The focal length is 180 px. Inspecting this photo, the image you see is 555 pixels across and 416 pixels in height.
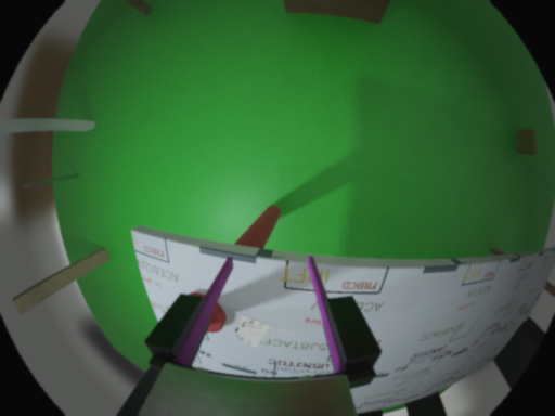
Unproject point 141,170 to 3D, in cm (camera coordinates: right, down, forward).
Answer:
(-103.8, -28.5, 112.1)

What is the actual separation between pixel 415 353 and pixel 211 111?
54.40 inches

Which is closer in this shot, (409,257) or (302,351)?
(302,351)

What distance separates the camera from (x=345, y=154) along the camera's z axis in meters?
0.91

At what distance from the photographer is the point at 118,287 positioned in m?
1.56

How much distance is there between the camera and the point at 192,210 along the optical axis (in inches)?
43.91

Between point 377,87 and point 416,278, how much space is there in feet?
3.43

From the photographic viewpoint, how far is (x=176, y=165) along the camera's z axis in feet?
3.50

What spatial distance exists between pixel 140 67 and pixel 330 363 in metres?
2.11

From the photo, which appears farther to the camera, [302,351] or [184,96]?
[184,96]

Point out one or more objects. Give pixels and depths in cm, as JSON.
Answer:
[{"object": "card", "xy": [250, 330], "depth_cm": 28.4}]

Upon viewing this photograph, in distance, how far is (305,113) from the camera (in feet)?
2.92

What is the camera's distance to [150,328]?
163.4 cm

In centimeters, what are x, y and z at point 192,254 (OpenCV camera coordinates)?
(-13.4, 7.3, 26.3)

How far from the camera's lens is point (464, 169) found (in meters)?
0.77

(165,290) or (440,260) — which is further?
(165,290)

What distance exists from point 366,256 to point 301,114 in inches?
35.70

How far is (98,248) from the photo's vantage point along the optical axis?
1480 mm
